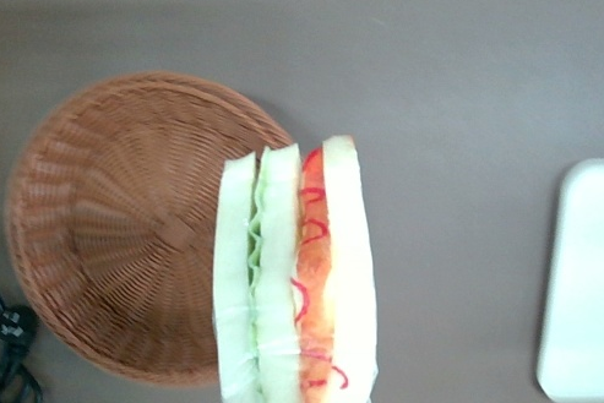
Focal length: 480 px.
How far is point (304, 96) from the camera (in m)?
0.460
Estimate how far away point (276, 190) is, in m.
0.154
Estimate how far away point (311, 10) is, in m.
0.443
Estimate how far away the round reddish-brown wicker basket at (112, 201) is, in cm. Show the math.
True span ~ 28.0 cm
Edge pixels: (89, 359), (176, 75)
Apparent span = sqrt((176 - 89)**2 + (359 - 75)**2) = 297 px
Distance = focal length * true span / apparent span = 480 * 28.0 / 297 = 45.3 cm
